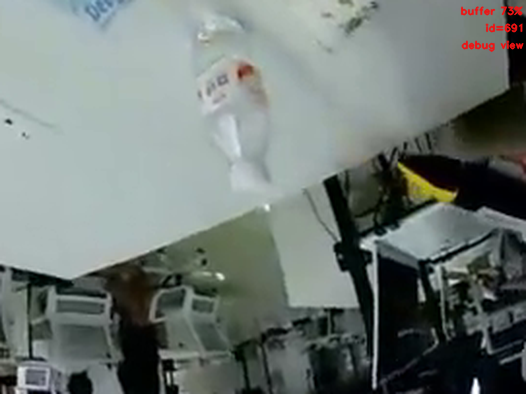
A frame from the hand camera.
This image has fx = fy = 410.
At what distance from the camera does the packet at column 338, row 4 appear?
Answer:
About 331 mm.
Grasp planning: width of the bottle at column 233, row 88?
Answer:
56 mm or so.
